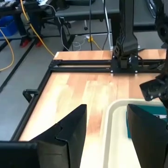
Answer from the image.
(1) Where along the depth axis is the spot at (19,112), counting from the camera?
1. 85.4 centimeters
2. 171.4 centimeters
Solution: 2
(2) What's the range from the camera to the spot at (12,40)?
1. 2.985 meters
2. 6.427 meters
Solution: 1
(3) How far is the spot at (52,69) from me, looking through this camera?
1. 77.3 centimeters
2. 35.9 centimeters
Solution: 1
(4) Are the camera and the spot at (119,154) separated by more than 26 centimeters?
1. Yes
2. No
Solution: 1
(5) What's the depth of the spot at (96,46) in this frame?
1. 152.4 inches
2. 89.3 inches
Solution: 2
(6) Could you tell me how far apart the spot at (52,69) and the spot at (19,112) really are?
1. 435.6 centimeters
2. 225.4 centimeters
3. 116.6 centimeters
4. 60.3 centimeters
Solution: 3
